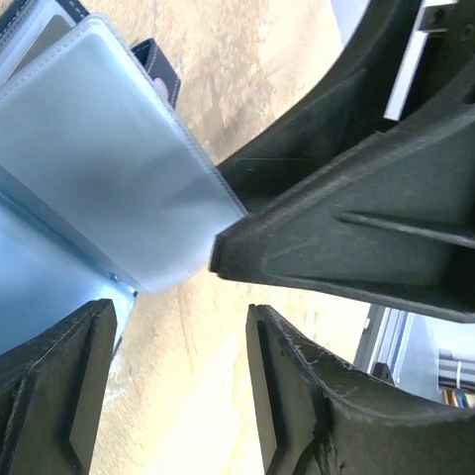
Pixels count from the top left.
How far is the wallet near (x=46, y=202) displaced sideways from the gripper fingers, in mm?

44 mm to the left

Distance the end effector must still advance to draw even with the wallet near (x=46, y=202), in mm?

~22 mm

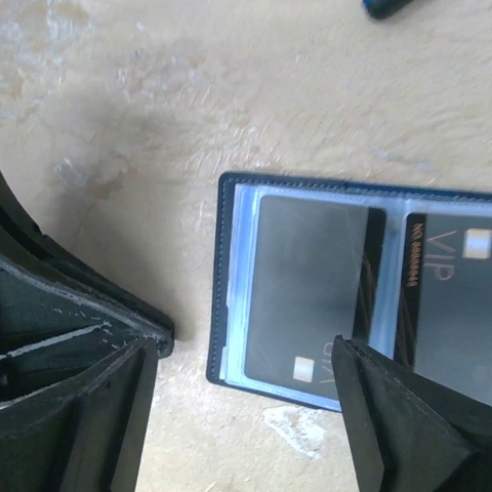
How far is the card holder near (x=456, y=277) displaced sideways from the gripper fingers, in mm?

86 mm to the right

Distance the end effector must still advance to draw even with the card holder near (x=456, y=277), in mm?

~35 mm

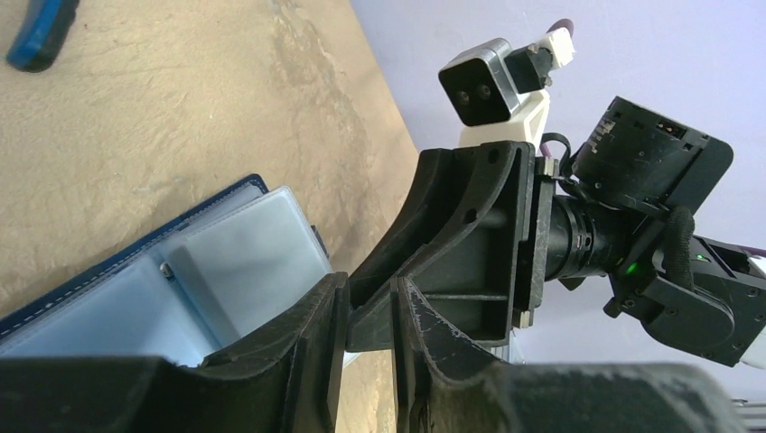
How far is the wallet near (x=211, y=275) displaced sideways from the gripper fingers, in mm?

66 mm to the left

Distance the end effector must still advance to draw even with the blue curved handle near (x=49, y=20), in mm?

~59 mm

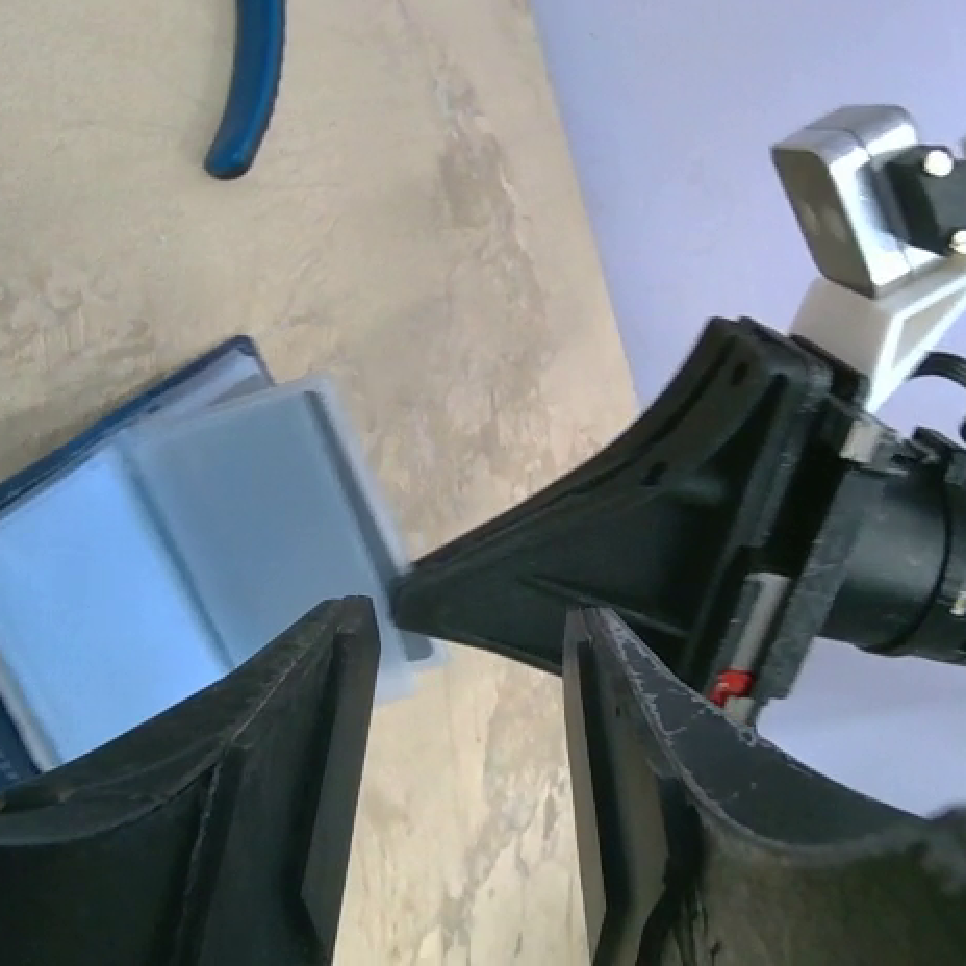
How far is the blue curved handle near (x=227, y=134) displaced sideways from the gripper fingers, in mm?

90 mm to the left

Distance the end effector must still advance to draw even with the blue curved handle near (x=227, y=134), in mm?

~210 mm

